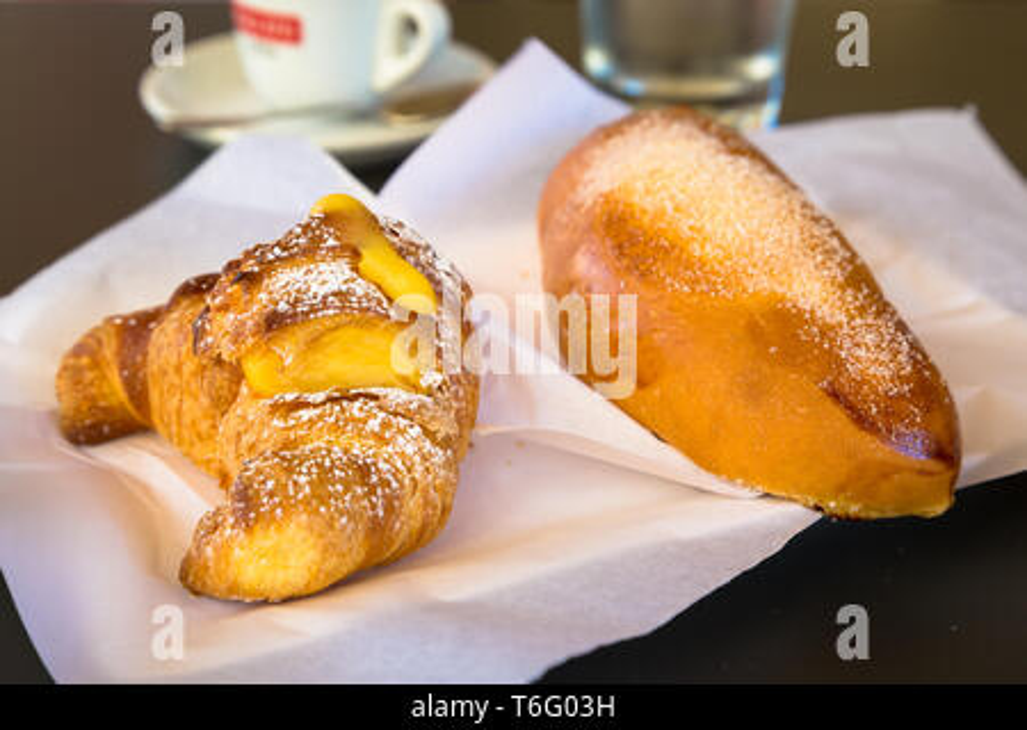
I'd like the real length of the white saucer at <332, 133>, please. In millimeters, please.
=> roughly 133 mm
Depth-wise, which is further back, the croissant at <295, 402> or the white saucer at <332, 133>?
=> the white saucer
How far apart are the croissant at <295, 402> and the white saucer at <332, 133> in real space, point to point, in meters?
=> roughly 0.253 m
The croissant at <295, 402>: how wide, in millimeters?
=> roughly 81 mm
